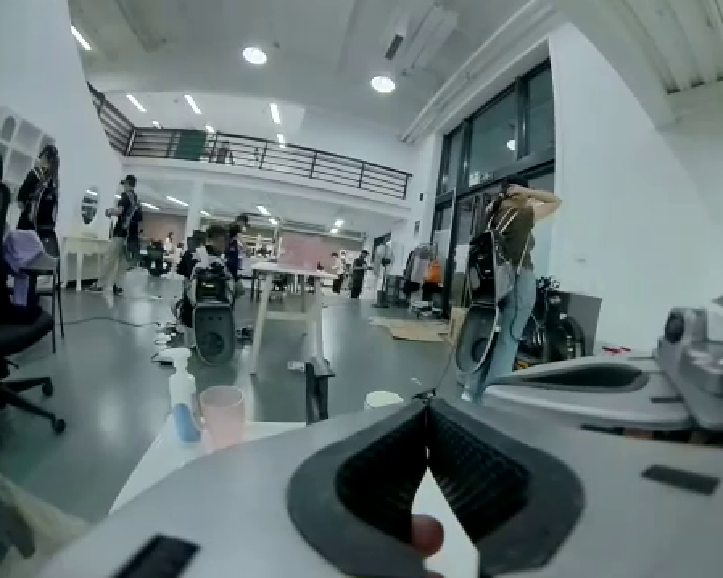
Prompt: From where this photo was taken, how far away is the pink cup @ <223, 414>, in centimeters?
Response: 38 cm.

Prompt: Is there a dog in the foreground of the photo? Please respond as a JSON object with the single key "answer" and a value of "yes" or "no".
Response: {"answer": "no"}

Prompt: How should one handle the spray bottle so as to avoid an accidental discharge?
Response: Hold the body, avoiding the trigger

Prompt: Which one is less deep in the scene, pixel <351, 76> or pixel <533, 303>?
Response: Pixel <533, 303>.

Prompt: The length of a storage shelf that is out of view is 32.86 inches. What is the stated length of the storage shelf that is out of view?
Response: The stated length of the storage shelf is 32.86 inches.

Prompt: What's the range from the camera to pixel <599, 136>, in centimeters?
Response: 137 cm.

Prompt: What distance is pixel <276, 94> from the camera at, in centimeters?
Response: 517 cm.

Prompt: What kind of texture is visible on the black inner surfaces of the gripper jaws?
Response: Ridged and bumpy

